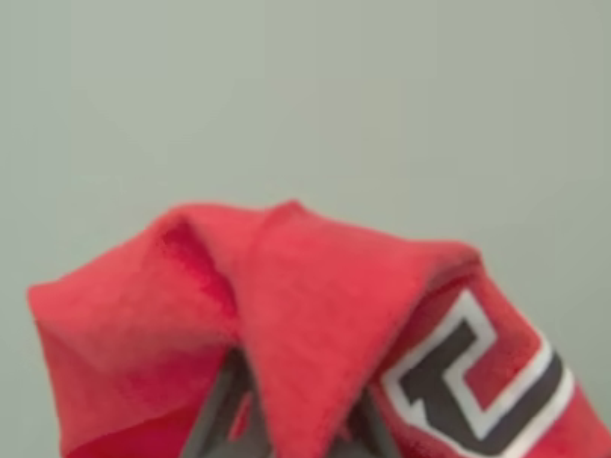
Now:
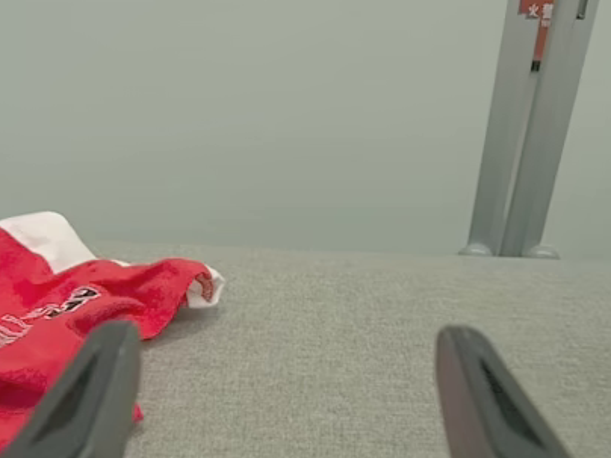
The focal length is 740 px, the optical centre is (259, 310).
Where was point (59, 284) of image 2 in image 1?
out of view
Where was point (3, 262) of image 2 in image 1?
out of view
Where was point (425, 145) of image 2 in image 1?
out of view
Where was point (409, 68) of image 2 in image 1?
out of view
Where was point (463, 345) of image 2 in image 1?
moved
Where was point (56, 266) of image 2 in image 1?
out of view
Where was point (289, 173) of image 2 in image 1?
out of view
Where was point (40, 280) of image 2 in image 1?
out of view
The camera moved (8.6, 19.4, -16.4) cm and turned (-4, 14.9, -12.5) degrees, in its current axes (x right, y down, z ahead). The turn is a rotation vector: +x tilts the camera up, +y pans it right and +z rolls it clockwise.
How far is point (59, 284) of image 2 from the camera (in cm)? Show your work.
Same point in image 1: out of view, so can't triangulate
Estimated depth ≈ 37.8 cm
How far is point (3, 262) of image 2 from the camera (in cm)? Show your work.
Same point in image 1: out of view, so can't triangulate
Estimated depth ≈ 39.5 cm
